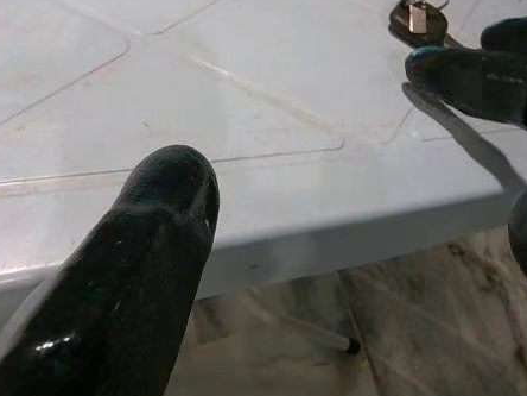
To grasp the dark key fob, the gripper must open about 1.3 inches.
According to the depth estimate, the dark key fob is 10.2 inches from the camera.
